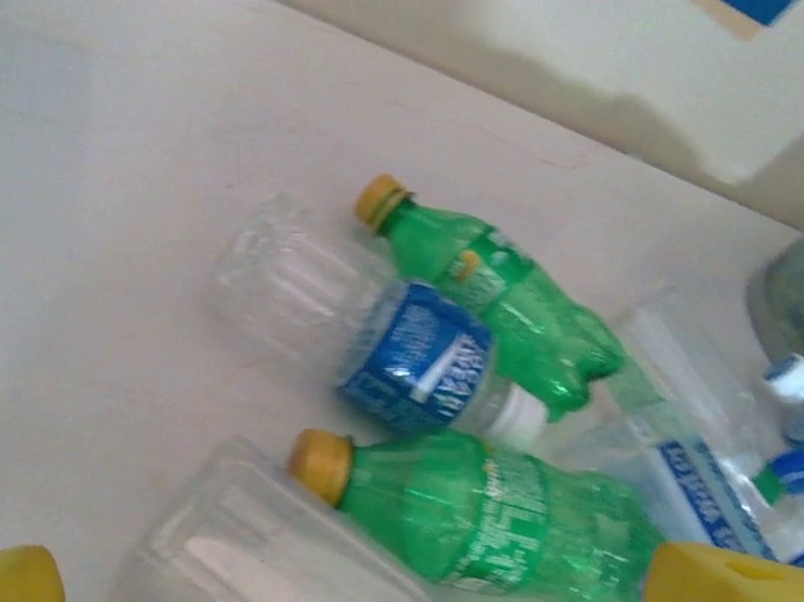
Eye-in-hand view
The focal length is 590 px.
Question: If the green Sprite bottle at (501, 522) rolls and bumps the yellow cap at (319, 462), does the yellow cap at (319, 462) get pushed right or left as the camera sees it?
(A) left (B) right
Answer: (A)

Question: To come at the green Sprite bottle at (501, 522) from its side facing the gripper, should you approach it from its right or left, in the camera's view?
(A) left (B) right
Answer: (A)

